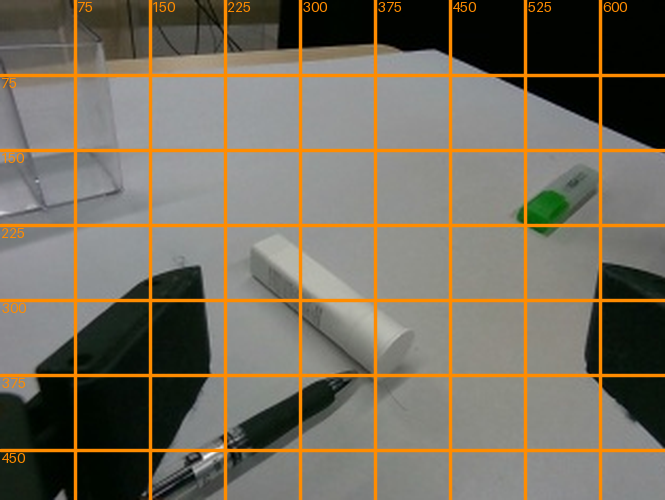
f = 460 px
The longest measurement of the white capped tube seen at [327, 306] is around 9cm.
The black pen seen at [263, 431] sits 17cm from the camera.
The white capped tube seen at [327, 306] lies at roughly 20cm from the camera.
